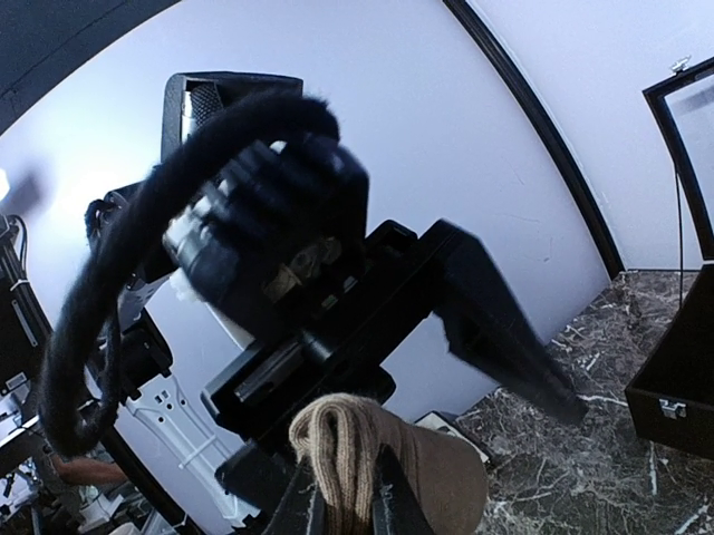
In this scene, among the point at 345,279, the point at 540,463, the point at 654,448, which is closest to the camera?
the point at 345,279

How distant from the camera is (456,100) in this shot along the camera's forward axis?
2.141 feet

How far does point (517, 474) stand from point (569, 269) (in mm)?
454

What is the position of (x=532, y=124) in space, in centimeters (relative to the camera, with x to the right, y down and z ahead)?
(37.7, -29.2, 67.5)

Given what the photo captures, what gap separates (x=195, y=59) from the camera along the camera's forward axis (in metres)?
0.583

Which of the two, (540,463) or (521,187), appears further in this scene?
(521,187)

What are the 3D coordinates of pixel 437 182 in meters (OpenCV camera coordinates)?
(0.160, -0.151, 0.646)

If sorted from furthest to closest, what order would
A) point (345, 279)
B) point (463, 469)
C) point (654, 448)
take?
point (654, 448)
point (345, 279)
point (463, 469)

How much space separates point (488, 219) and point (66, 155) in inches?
30.94

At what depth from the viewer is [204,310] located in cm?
58.5

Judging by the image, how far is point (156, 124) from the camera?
0.574 m

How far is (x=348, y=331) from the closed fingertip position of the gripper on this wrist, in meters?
0.045

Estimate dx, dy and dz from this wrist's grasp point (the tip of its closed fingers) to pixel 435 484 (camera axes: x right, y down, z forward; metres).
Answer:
(0.027, 0.014, 0.009)

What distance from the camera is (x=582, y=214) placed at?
0.687 meters

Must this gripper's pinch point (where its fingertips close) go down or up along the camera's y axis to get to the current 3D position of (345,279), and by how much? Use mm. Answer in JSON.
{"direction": "up", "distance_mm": 48}

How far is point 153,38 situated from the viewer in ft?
1.868

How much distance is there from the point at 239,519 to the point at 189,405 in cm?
14.3

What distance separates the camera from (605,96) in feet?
1.628

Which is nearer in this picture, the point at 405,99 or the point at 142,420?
the point at 142,420

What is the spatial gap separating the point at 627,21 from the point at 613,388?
52.0 cm

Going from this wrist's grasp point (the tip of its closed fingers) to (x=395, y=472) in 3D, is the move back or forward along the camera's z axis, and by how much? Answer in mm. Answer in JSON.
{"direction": "back", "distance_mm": 17}

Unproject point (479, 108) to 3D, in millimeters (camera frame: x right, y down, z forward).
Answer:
(254, -306, 660)

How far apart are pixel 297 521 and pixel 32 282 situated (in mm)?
750

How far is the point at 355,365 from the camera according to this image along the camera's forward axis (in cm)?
13.9

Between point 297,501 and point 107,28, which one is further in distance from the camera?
point 107,28

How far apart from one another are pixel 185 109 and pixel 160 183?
0.378ft

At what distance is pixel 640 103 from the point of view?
0.436 metres
